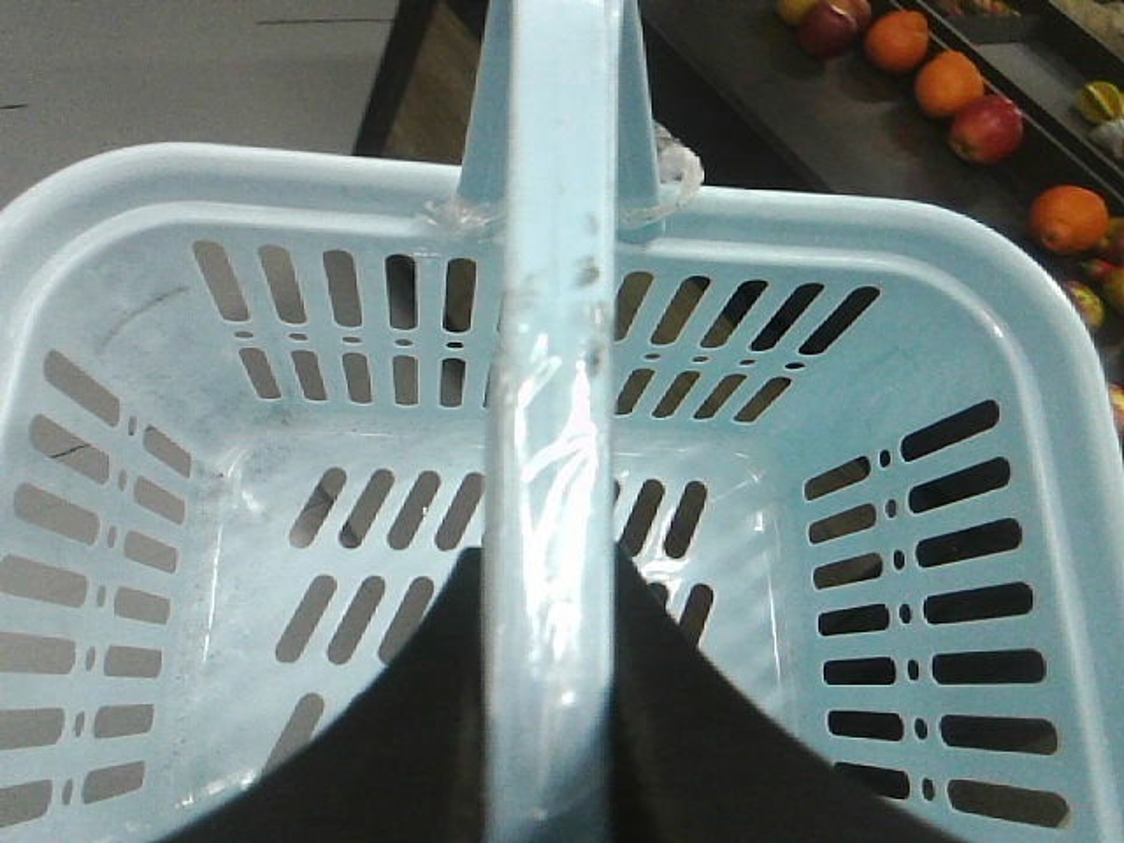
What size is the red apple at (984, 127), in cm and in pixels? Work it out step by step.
Physical span ≈ 9.7 cm
Endpoints: (964, 107), (1011, 154)
Apparent span = √((1011 − 964)² + (154 − 107)²) = 66 px
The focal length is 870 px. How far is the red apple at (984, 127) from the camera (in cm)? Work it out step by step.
Depth = focal length × physical span ÷ apparent span = 870 × 9.7 ÷ 66 = 127.9 cm
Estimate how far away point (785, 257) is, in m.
0.23
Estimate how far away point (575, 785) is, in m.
0.08
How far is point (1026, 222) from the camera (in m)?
1.24
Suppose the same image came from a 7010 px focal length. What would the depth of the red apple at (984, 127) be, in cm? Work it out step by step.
Depth = focal length × physical span ÷ apparent span = 7010 × 9.7 ÷ 66 = 1030.3 cm
